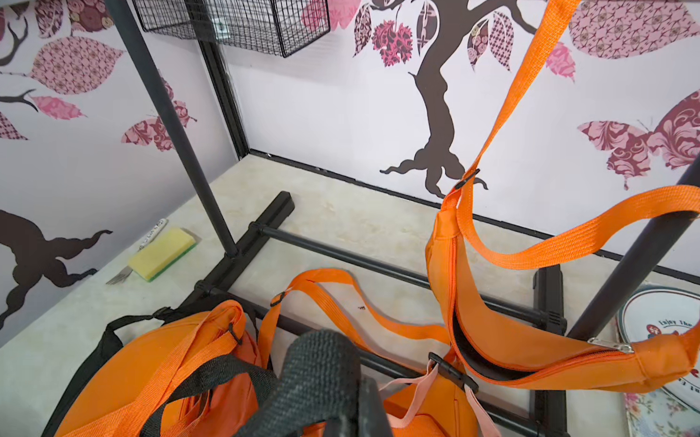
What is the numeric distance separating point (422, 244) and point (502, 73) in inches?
13.03

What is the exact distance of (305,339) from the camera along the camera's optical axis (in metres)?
0.107

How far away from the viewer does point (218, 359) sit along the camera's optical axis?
1.432 feet

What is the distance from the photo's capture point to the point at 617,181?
56.7 cm

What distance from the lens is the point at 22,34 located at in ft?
1.757

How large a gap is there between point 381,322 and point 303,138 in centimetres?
52.2

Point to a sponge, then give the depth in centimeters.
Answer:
(161, 254), 67.1 centimeters

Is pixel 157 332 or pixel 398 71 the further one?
pixel 398 71

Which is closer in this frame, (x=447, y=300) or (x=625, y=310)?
(x=447, y=300)

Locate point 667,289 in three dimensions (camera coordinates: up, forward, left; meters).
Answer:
(-0.113, 0.521, -0.538)

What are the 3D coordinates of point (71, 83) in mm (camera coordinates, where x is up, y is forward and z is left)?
(236, 608, 522)

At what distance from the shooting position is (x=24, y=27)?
1.754 ft

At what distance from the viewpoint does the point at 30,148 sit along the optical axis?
1.923ft

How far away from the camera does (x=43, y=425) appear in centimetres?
46.8

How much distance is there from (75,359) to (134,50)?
47.7cm

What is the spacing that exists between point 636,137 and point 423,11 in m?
0.414

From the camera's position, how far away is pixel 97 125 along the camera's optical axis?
66.3 cm

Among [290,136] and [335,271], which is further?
[290,136]
